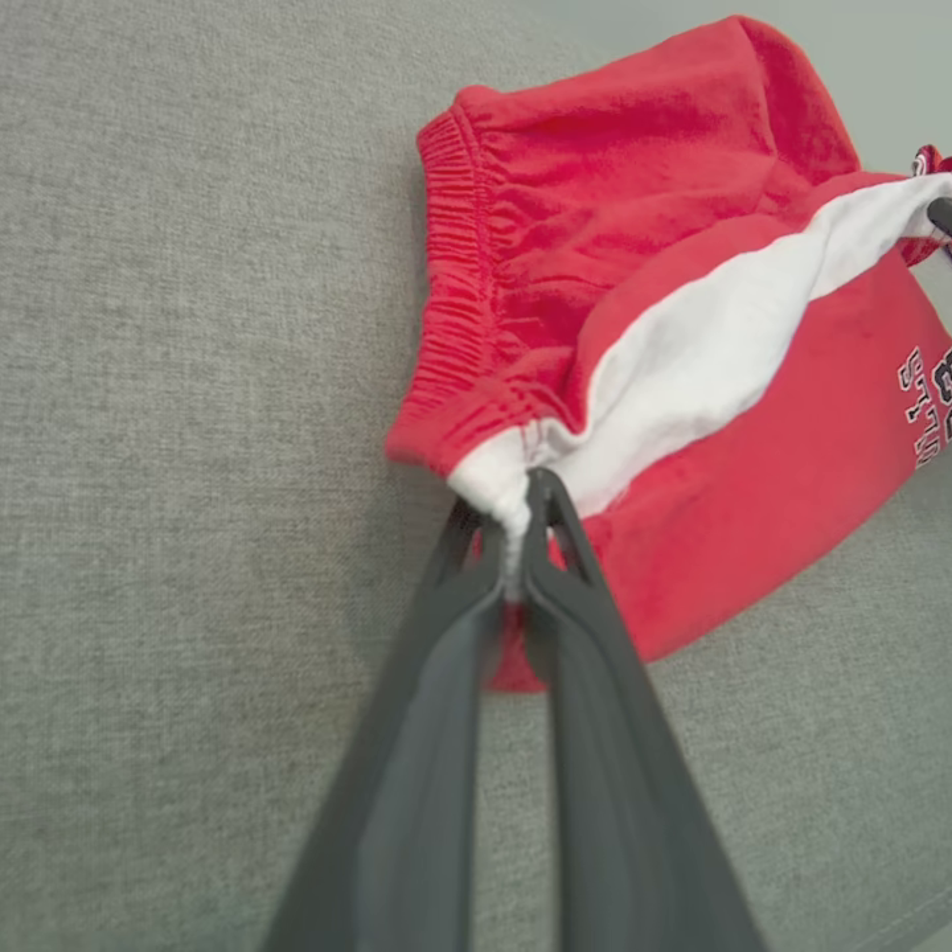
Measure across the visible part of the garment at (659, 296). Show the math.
True span ≈ 21.2 cm
Edge pixels: (436, 118), (898, 487)
Span in the image = sqrt((898 - 436)^2 + (487 - 118)^2) = 591 px
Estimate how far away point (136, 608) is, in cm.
12.2
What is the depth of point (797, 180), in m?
0.252
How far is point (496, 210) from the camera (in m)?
0.192
